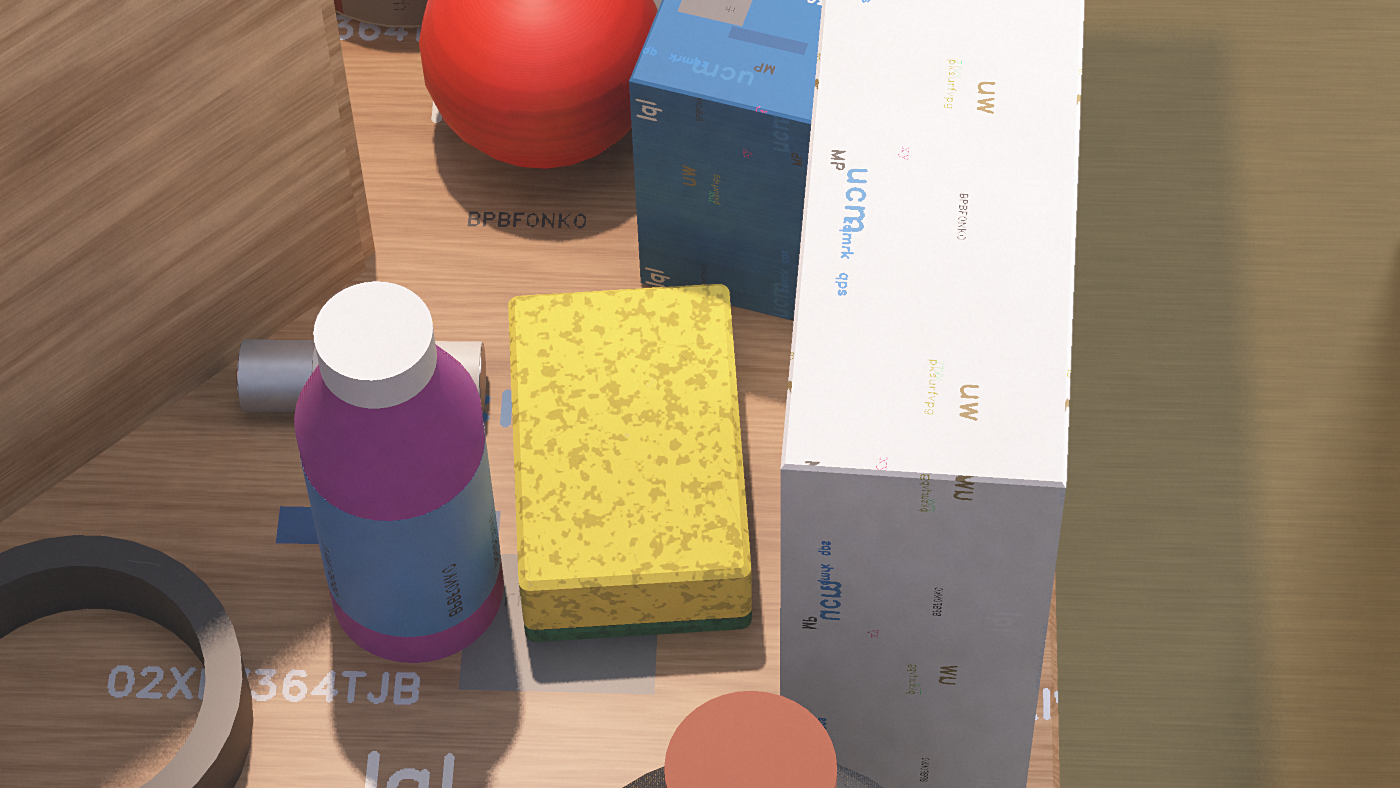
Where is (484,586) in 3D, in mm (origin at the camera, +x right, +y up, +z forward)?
(-59, -53, 959)

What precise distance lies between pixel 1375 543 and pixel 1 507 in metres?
1.044

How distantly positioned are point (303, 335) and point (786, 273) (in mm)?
145

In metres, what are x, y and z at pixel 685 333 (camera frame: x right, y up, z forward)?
(-0.004, 0.017, 0.992)

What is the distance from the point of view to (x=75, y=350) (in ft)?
3.177

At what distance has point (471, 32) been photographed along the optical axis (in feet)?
3.337

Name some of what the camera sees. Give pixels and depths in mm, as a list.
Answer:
- sponge (628,464): 969 mm

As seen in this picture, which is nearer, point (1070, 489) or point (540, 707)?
point (540, 707)

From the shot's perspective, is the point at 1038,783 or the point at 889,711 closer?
the point at 889,711

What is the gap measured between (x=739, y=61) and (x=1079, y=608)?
0.937 metres

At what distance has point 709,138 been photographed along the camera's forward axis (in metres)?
0.969

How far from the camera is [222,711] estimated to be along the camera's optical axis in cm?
93.7

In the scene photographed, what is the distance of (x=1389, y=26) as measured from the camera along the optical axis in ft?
6.777

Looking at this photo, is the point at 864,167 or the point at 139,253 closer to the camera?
the point at 864,167

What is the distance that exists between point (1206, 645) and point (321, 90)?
0.974 metres

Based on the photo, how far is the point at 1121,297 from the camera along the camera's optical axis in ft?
6.441

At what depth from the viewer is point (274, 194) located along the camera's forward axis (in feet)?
3.232

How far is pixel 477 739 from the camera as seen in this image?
958mm
